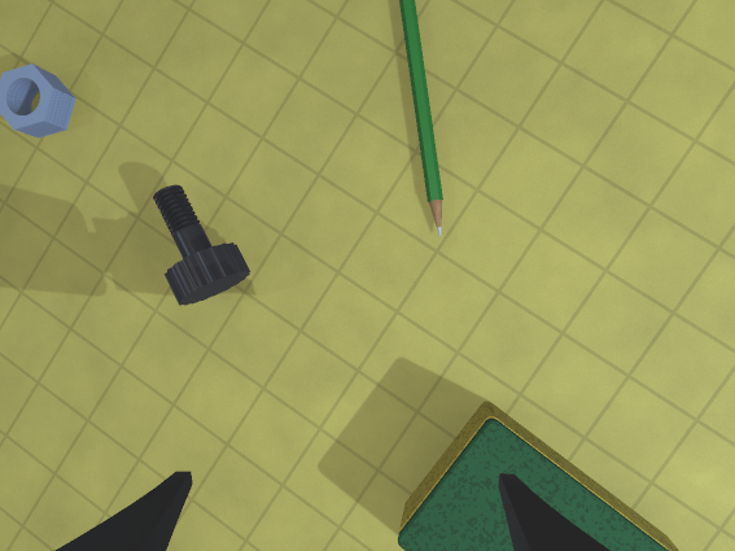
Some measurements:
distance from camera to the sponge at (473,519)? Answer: Somewhere near 8.8 inches.
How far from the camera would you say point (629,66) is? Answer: That's 9.8 inches.
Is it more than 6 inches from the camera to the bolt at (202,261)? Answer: Yep.
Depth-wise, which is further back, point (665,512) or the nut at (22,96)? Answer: The nut at (22,96) is further away.
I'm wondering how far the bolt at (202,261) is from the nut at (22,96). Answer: Best guess: 6.2 inches.
